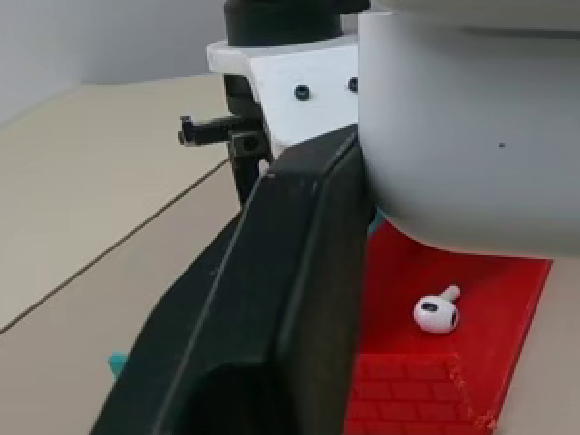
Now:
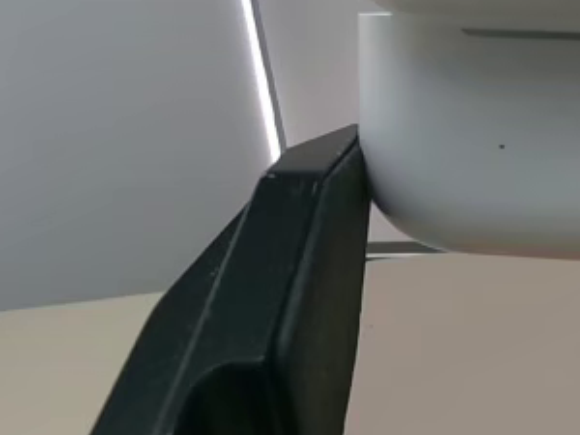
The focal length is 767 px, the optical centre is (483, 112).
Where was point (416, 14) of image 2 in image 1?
on the gripper
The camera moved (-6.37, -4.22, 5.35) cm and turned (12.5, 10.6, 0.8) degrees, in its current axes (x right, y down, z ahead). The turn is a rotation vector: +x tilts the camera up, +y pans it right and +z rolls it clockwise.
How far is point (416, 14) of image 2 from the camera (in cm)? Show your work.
Same point in image 1: it moves with the camera, so can't triangulate
Estimated depth ≈ 8.2 cm
